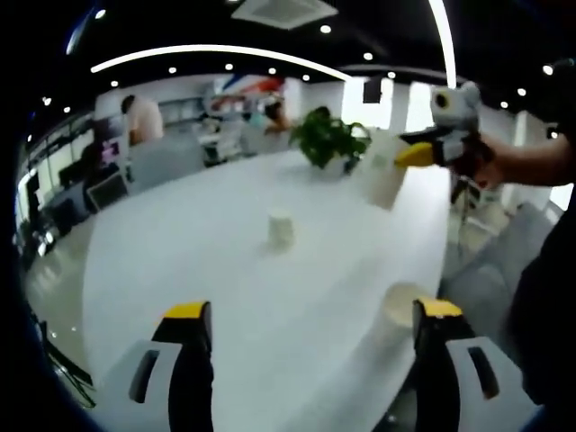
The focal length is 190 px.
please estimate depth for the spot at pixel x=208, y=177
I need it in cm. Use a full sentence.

The spot at pixel x=208, y=177 has a depth from the camera of 87.0 cm.

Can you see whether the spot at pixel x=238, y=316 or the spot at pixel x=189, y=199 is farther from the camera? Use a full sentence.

Measured from the camera, the farther of the spot at pixel x=238, y=316 and the spot at pixel x=189, y=199 is the spot at pixel x=189, y=199.

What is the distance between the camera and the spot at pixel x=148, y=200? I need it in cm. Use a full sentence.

Along the camera's viewing axis, the spot at pixel x=148, y=200 is 64.4 cm out.

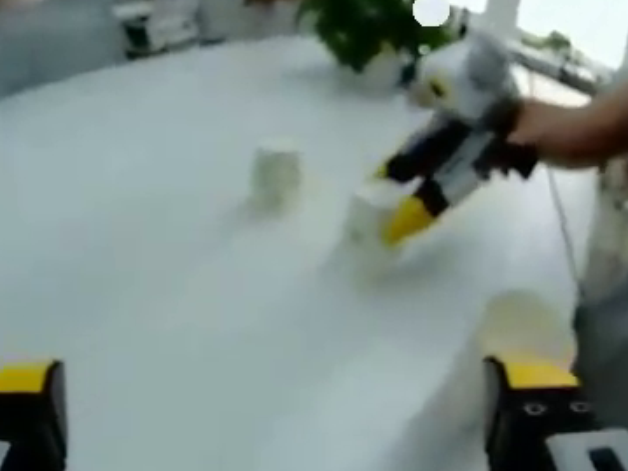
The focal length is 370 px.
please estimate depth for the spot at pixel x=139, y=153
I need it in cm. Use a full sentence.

The spot at pixel x=139, y=153 has a depth from the camera of 51.2 cm.

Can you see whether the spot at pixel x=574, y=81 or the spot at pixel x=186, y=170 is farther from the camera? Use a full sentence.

Measured from the camera, the farther of the spot at pixel x=574, y=81 and the spot at pixel x=186, y=170 is the spot at pixel x=574, y=81.

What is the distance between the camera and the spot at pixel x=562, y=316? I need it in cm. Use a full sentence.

Along the camera's viewing axis, the spot at pixel x=562, y=316 is 34.0 cm out.

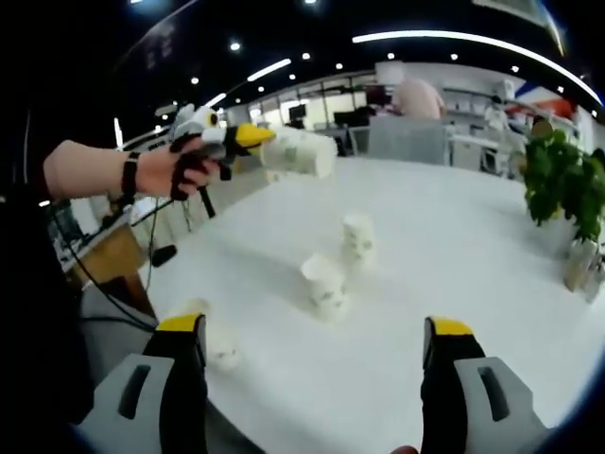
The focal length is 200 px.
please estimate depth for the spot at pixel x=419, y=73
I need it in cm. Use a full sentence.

The spot at pixel x=419, y=73 has a depth from the camera of 307.2 cm.

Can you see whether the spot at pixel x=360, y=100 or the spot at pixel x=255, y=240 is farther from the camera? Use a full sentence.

Measured from the camera, the farther of the spot at pixel x=360, y=100 and the spot at pixel x=255, y=240 is the spot at pixel x=360, y=100.

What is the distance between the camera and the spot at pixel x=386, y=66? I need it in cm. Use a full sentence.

Along the camera's viewing axis, the spot at pixel x=386, y=66 is 342.1 cm out.

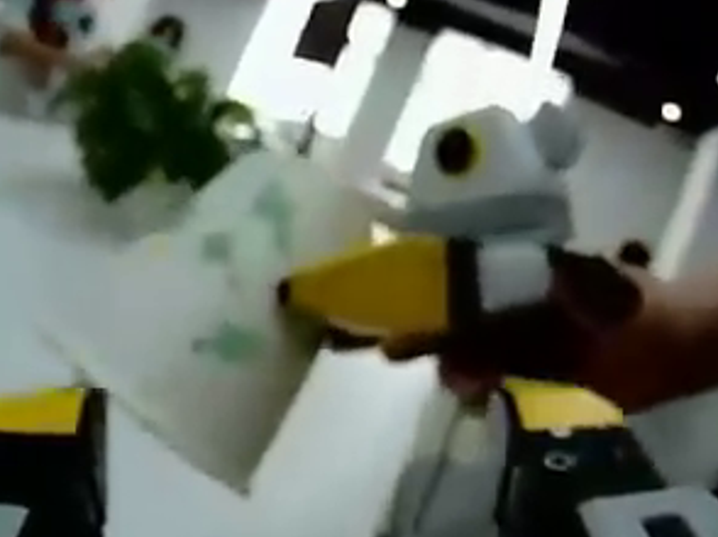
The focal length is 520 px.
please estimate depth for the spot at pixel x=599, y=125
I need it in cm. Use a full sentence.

The spot at pixel x=599, y=125 has a depth from the camera of 504.0 cm.

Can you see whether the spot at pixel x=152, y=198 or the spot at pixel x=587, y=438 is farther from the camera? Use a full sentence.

Measured from the camera, the farther of the spot at pixel x=152, y=198 and the spot at pixel x=587, y=438 is the spot at pixel x=152, y=198.

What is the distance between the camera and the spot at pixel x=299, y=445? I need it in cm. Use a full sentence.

Along the camera's viewing axis, the spot at pixel x=299, y=445 is 51.7 cm out.

